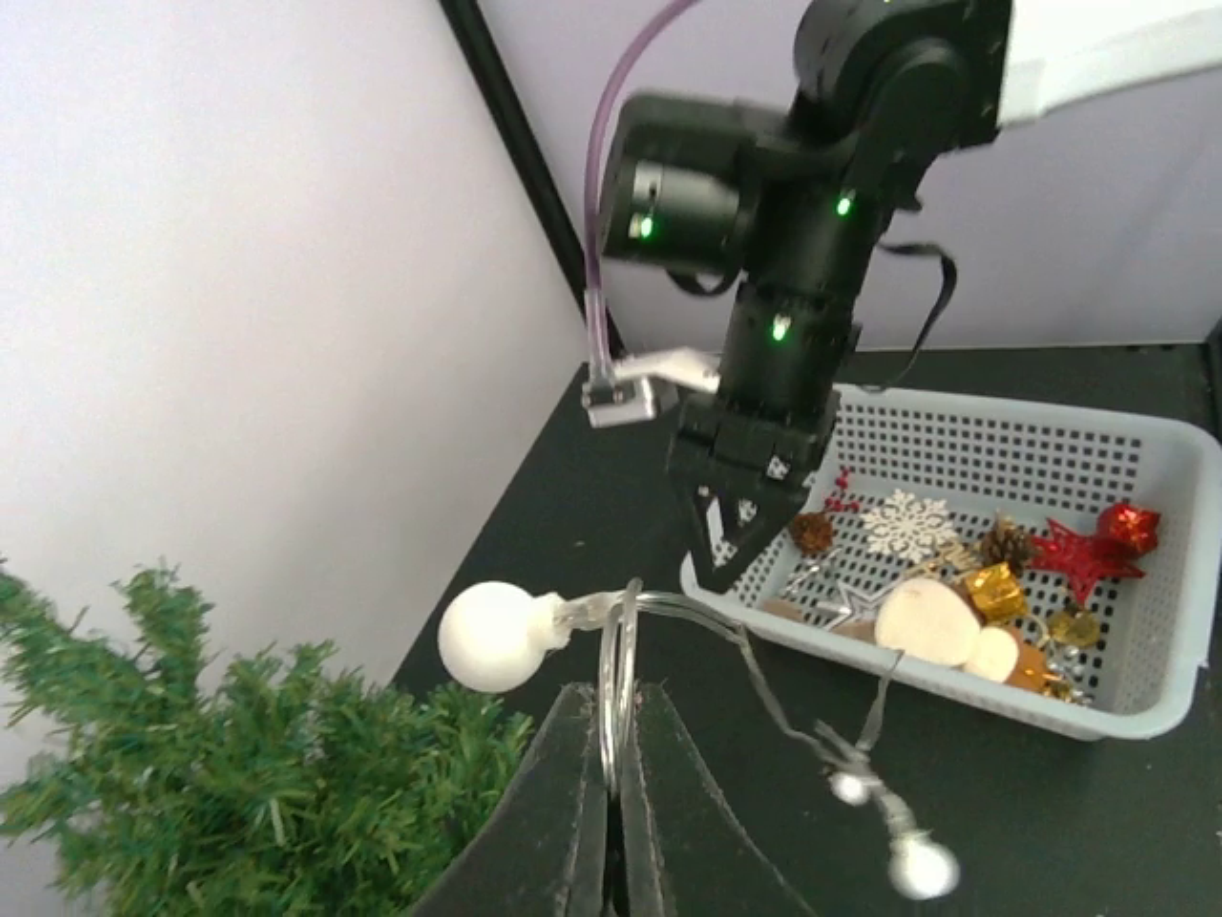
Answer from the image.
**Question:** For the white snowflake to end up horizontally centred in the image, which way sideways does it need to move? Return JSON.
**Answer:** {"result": "left"}

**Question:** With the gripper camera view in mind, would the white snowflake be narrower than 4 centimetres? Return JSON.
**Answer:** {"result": false}

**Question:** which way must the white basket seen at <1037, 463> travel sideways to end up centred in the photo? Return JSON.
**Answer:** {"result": "left"}

